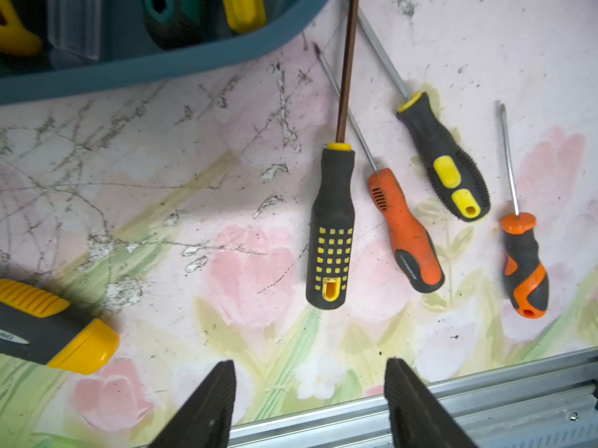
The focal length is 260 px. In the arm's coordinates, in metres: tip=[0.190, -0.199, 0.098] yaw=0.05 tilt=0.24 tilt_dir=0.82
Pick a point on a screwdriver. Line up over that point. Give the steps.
Screwdriver: pixel (526, 277)
Going straight down, the gripper lands at: (287, 267)
Gap right in the picture: about 0.171 m
Gap up in the picture: about -0.012 m
Picture right, in the arm's axes = (cos(yaw), sin(yaw)) = (cos(0.05), sin(0.05)) = (0.999, 0.050)
Picture up, in the arm's axes = (-sin(yaw), cos(yaw)) = (-0.050, 0.999)
Move = gap right * picture right + gap up * picture up = 0.171 * (0.999, 0.050) + (-0.012) * (-0.050, 0.999) = (0.171, -0.003) m
New position = tip + move = (0.190, -0.199) + (0.171, -0.003) = (0.361, -0.202) m
Length of the move = sqrt(0.171^2 + (-0.003)^2) = 0.171 m
Lined up before the move (within 0.02 m)? 0.171 >= 0.02, so no
